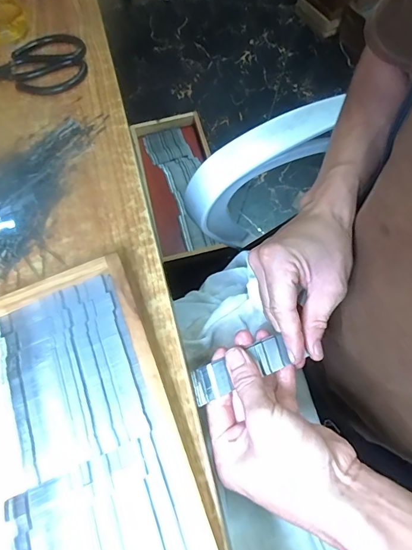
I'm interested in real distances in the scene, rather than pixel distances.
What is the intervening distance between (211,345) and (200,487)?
13.5 centimetres

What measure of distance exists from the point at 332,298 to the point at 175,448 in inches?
6.63

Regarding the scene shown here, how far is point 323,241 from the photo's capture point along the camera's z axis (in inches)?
12.87

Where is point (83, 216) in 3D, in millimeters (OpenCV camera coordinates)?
(-124, -62, 379)

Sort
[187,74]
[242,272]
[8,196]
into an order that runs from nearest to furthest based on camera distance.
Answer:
[8,196] < [242,272] < [187,74]

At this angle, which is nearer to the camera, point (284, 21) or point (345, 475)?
point (345, 475)

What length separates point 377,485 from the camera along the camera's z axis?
0.904ft

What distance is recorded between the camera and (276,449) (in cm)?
27.8

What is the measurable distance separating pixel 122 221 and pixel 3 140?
0.605ft

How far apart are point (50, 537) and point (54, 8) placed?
59.6 cm

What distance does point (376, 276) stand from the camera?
12.57 inches

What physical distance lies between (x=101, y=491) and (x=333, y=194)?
11.80 inches

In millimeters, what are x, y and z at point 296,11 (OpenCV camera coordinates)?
(391, -1138, 1520)

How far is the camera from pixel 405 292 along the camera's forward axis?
0.29 m

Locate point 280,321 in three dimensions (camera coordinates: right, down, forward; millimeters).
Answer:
(60, 35, 326)

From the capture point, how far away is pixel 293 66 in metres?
1.43

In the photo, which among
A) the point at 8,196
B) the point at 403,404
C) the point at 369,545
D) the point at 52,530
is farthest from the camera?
the point at 8,196

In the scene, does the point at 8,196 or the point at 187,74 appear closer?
the point at 8,196

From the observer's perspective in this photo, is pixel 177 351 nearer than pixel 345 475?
No

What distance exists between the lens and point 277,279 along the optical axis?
318mm

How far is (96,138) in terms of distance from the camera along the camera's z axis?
40.8cm

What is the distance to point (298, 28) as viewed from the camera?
1.50 meters

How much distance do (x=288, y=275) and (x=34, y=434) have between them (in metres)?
0.23
